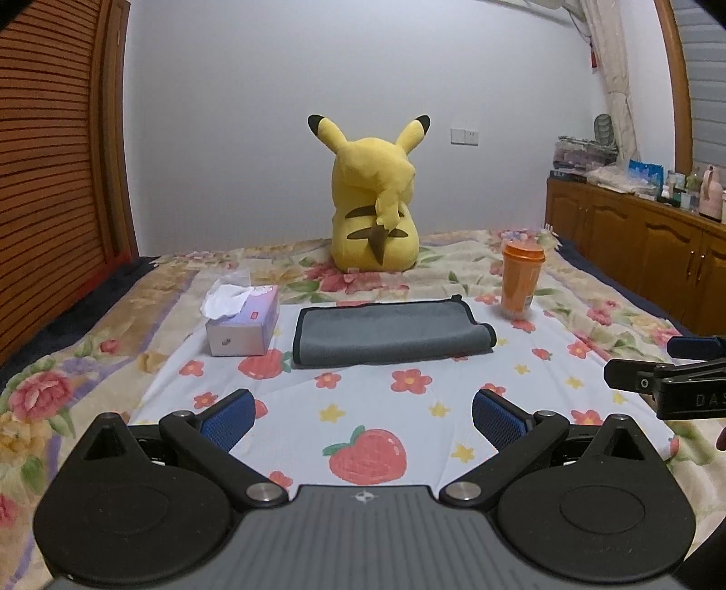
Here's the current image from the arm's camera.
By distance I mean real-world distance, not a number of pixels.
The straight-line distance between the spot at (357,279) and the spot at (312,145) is 1175 mm.
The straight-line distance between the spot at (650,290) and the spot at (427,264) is 1117 mm.
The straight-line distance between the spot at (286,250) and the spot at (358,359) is 705 mm.
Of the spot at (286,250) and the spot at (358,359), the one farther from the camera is the spot at (286,250).
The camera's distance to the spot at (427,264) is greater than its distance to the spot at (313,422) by 545 mm.
